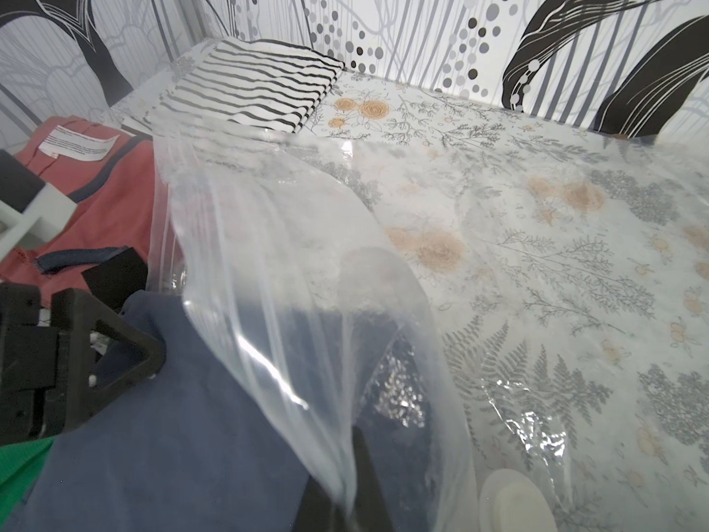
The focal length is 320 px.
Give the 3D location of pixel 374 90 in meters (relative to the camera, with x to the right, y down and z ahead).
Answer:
(0.027, -0.230, 0.452)

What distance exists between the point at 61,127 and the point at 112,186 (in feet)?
0.369

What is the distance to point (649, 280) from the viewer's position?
0.299 m

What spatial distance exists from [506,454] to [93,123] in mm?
519

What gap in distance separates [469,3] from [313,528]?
50.3 centimetres

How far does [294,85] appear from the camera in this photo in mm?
444

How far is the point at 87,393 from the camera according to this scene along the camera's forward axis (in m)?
0.147

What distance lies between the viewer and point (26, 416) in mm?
129

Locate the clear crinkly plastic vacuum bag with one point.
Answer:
(308, 273)

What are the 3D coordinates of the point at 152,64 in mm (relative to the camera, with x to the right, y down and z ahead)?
(-338, -314, 519)

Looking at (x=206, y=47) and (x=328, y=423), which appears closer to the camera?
(x=328, y=423)

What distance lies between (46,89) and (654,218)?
0.731 m

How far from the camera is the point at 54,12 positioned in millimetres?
385

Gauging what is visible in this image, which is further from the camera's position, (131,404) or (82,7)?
(82,7)

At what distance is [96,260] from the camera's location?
0.277 m

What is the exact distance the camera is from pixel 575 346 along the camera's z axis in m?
0.267

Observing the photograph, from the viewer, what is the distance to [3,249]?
150 mm

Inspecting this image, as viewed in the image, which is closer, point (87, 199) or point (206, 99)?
point (87, 199)
